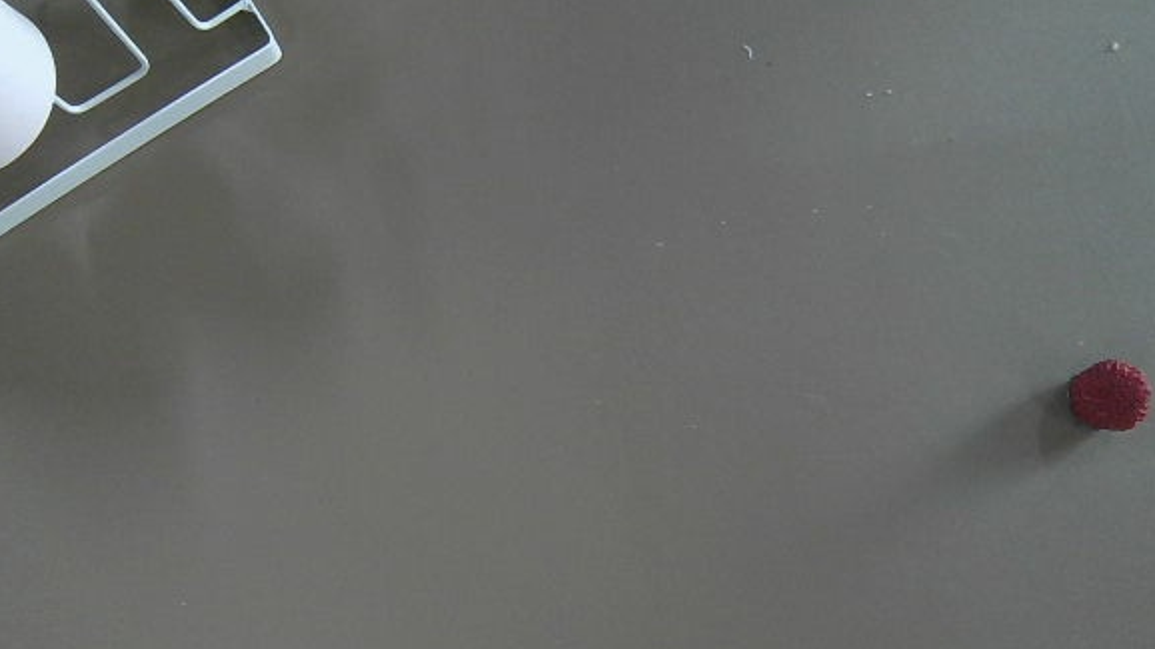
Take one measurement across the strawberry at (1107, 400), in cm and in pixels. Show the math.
True span ≈ 3.1 cm
Opposite edges: (1107, 360), (1107, 430)
Span in pixels = 430 − 360 = 70 px
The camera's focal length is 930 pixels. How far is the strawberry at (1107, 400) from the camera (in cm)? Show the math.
Distance from the camera = focal length × true span ÷ span in pixels = 930 × 3.1 ÷ 70 = 41.2 cm
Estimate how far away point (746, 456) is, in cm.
42.3
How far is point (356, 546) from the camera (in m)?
0.422
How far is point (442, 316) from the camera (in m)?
0.433
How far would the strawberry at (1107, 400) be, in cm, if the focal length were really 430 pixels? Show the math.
Distance from the camera = focal length × true span ÷ span in pixels = 430 × 3.1 ÷ 70 = 19.0 cm
